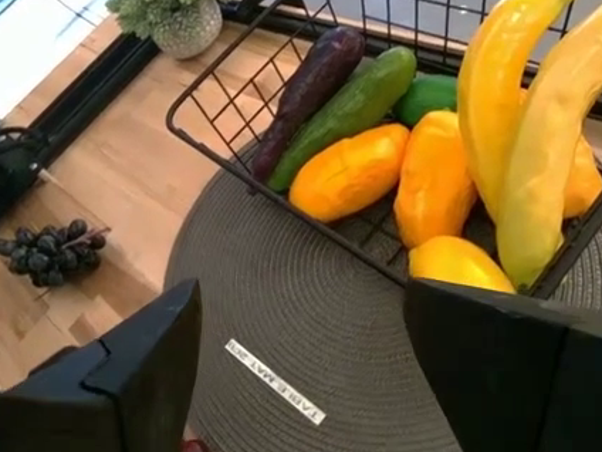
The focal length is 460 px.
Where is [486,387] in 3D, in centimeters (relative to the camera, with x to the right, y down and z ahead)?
(3.0, 2.6, 7.8)

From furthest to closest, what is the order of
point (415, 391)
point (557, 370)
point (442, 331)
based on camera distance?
point (415, 391), point (442, 331), point (557, 370)

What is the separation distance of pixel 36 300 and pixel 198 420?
0.782 feet

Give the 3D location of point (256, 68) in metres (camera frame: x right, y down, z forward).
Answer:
(-0.054, -0.188, 0.544)

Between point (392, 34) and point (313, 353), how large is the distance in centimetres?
32.6

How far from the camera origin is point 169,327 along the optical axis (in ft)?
0.251

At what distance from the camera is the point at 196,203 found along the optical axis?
0.463 m

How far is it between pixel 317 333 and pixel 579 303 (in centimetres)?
18.0

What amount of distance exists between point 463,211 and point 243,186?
0.701 ft

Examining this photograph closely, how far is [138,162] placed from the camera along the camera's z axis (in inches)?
20.57

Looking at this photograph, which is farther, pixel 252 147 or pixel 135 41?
pixel 135 41

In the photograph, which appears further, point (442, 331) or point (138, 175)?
point (138, 175)

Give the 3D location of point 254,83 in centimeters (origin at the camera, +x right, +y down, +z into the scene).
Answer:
(-5.4, -16.6, 53.0)

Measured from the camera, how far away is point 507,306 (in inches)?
3.10

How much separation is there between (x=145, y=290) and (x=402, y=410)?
9.88 inches

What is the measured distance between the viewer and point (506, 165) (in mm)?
283

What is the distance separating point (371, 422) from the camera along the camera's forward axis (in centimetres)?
31.9

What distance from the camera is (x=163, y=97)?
1.871ft

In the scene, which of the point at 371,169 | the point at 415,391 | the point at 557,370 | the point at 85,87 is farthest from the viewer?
the point at 85,87

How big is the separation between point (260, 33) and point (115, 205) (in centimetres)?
28.1

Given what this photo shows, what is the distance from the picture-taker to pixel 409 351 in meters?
0.336

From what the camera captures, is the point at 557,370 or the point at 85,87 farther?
the point at 85,87

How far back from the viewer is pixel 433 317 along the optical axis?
0.307ft
